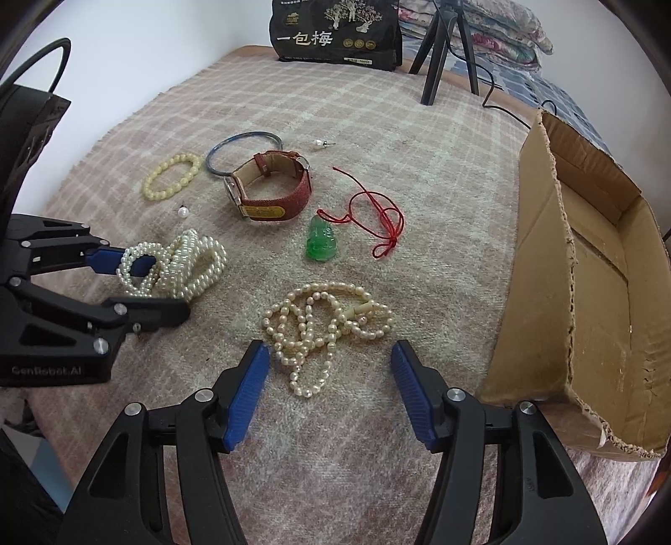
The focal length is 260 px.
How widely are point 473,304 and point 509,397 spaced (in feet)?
0.19

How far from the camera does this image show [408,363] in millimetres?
95

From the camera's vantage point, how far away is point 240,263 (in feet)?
0.47

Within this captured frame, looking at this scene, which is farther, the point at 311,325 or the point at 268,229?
the point at 268,229

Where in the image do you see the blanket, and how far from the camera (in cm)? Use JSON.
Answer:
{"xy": [377, 109], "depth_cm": 22.8}

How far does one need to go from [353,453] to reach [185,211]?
18.5cm

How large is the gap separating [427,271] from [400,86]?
11.53 inches

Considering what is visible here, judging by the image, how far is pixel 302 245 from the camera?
0.484 feet

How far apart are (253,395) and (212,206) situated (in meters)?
0.14

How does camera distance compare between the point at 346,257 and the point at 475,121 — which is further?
the point at 475,121

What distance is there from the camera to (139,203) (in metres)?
0.18

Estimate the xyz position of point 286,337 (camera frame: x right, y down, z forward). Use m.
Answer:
(-0.021, 0.029, 0.124)

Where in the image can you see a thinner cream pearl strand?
(323, 327)

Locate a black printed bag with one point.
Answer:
[335,31]

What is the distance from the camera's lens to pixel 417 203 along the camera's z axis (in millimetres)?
159

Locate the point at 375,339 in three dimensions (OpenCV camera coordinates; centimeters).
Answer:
(2.2, 2.9, 12.0)

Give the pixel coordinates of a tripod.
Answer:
(440,50)

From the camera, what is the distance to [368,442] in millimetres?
98

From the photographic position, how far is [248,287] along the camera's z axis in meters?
0.14

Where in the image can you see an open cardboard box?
[595,268]

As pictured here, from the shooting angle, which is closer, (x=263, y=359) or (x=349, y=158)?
(x=263, y=359)

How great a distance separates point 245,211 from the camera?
0.15m
